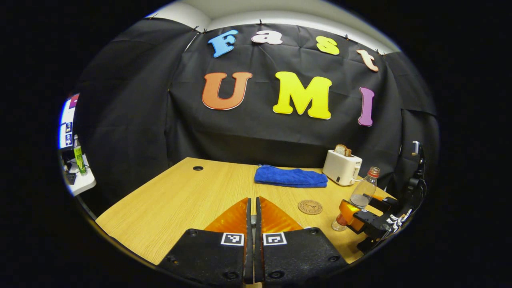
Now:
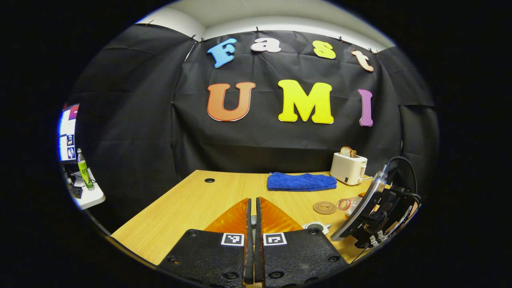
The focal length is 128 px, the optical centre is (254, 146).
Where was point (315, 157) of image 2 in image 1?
[308, 153]
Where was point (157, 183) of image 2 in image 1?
[148, 169]
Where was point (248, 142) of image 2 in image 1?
[239, 132]
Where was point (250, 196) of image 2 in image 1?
[236, 187]
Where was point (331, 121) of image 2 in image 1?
[328, 116]
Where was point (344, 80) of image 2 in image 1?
[345, 76]
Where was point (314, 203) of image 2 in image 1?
[300, 201]
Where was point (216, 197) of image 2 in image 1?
[202, 185]
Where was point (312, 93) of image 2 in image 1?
[310, 87]
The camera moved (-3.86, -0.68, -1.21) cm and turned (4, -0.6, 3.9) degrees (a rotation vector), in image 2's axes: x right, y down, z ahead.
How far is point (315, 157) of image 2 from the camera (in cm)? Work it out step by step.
In image 1: (308, 153)
Lens distortion: too large to triangulate
Depth: about 66.2 cm
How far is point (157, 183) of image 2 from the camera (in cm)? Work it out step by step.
In image 1: (148, 169)
Lens distortion: too large to triangulate
Depth: about 57.0 cm
